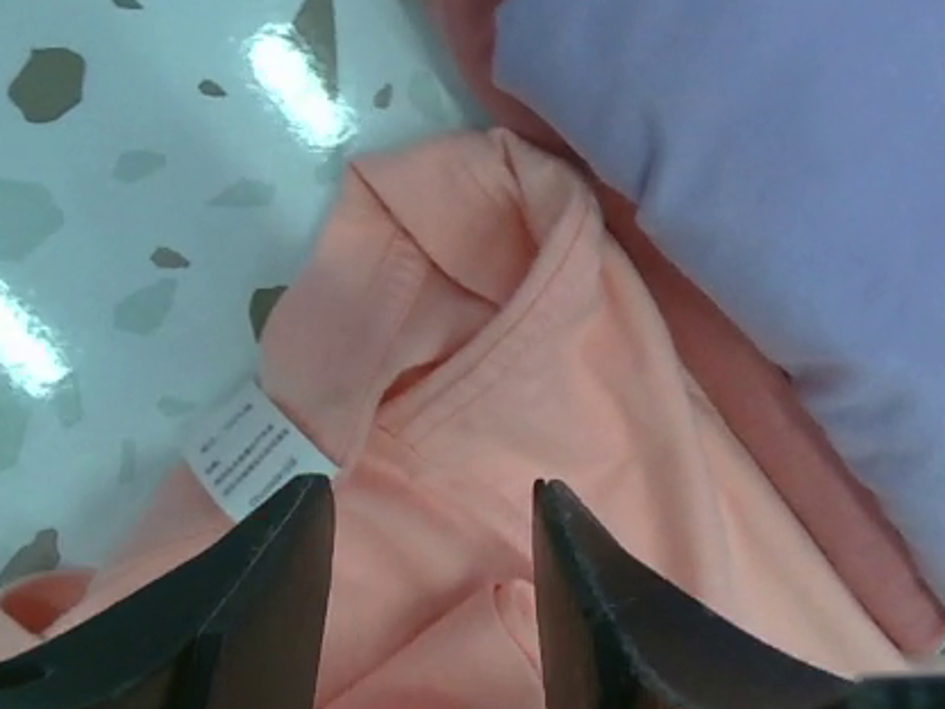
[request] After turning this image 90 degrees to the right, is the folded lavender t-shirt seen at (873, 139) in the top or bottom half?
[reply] bottom
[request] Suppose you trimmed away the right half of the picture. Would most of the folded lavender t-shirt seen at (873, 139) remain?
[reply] no
